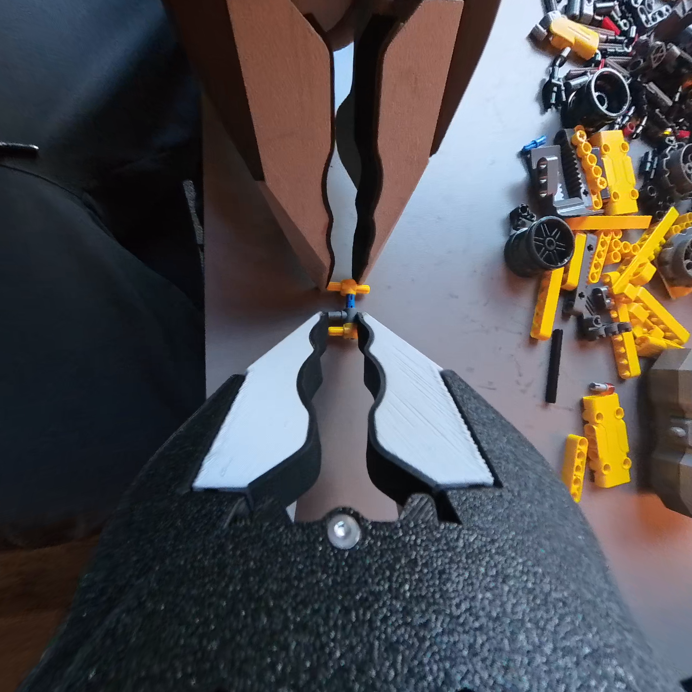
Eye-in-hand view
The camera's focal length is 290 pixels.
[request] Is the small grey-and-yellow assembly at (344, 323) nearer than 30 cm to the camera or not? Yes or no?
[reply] Yes
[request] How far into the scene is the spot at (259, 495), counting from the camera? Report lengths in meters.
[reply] Around 0.063 m.
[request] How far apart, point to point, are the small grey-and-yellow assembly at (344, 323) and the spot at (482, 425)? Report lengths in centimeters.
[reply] About 9.0 cm, straight-line.
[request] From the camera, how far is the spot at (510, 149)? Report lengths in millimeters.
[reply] 186 mm.
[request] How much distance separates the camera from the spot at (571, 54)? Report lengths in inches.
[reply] About 7.8 in from the camera.
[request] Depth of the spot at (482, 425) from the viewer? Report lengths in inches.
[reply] I'd say 3.1 in.
